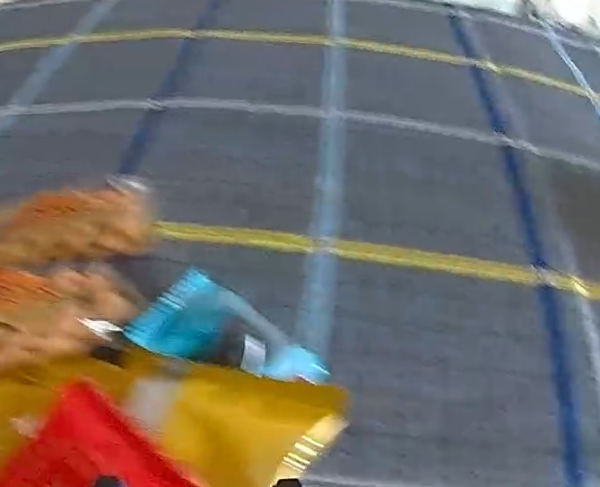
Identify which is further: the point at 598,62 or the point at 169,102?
the point at 598,62

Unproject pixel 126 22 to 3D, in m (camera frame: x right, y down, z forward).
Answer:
(-0.135, -0.190, 0.422)

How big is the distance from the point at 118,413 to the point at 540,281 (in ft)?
0.630

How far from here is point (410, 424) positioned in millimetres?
185

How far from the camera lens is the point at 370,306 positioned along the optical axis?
22.2 centimetres

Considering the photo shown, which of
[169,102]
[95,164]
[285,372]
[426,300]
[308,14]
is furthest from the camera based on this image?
[308,14]

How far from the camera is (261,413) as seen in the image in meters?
0.157

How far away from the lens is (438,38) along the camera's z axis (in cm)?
42.3

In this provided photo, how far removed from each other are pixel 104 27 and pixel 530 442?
0.422 m

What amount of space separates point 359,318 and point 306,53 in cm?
23.3

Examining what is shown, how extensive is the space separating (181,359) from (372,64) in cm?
28.0

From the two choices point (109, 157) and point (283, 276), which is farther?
point (109, 157)

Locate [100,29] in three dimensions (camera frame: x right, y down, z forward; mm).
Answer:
(-155, -184, 414)

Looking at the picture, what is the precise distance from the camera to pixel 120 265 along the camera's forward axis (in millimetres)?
228

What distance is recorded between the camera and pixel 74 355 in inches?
6.84

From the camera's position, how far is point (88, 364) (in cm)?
17.2

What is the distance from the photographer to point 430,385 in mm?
197

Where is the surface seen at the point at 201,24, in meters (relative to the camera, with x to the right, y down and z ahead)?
(-0.071, -0.178, 0.415)

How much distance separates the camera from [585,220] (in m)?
0.276

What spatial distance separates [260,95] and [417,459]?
236 mm

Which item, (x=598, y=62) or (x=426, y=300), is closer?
(x=426, y=300)

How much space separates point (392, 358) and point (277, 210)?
91 mm

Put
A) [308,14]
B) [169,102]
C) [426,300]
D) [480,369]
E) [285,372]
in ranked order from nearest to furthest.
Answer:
[285,372] → [480,369] → [426,300] → [169,102] → [308,14]
